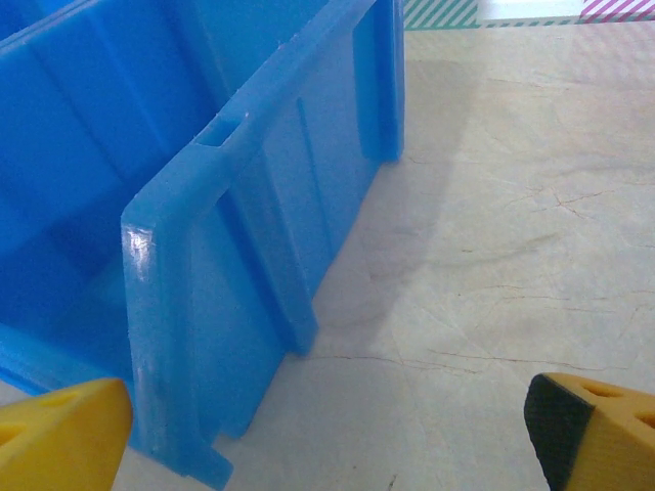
Comparing point (574, 157) with point (514, 405), the nearer to the camera is point (514, 405).
Point (586, 303) appears at a camera distance of 17.0 cm.
The z-distance from the camera to point (311, 94) is 14.3 cm.
